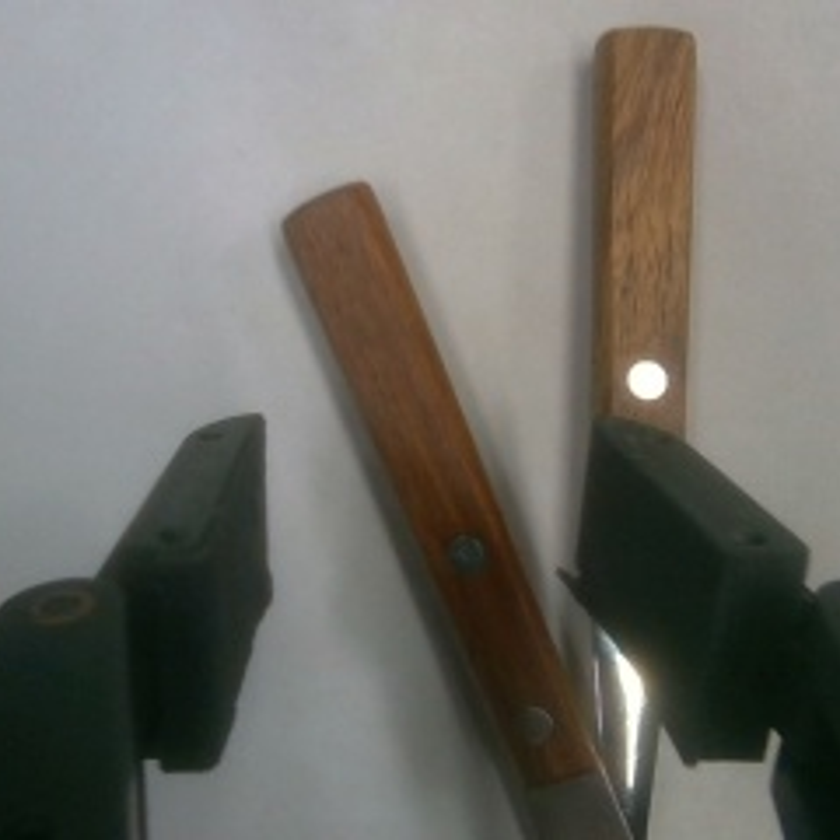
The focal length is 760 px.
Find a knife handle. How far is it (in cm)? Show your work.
Pixel: (337, 236)
Edges: (323, 198), (555, 779)
Size in pixels = √((555 − 323)² + (779 − 198)²) = 626 px
Actual size ≈ 9.7 cm
Depth = focal length × actual size / size in pixels = 760 × 9.7 / 626 = 11.8 cm
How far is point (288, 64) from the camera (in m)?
0.136
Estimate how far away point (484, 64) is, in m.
0.136
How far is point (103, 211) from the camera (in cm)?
13.3
